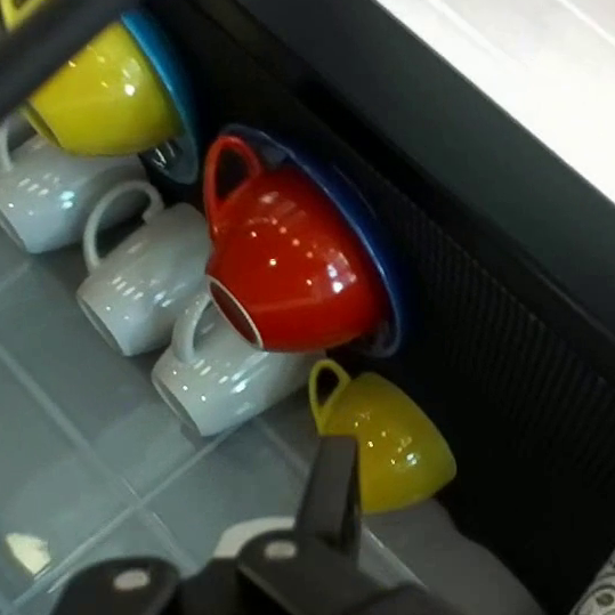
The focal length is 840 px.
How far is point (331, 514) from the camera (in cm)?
12.8
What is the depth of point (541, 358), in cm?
35.3
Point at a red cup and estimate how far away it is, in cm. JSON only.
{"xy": [299, 260], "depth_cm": 37.5}
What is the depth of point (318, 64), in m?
0.345
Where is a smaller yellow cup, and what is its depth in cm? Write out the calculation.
Position in the image: (390, 448)
Edges: (338, 362), (420, 502)
Size in the image = √((420 − 338)² + (502 − 362)²) = 162 px
Actual size ≈ 10.5 cm
Distance from the camera = focal length × actual size ÷ size in the image = 840 × 10.5 ÷ 162 = 54.4 cm
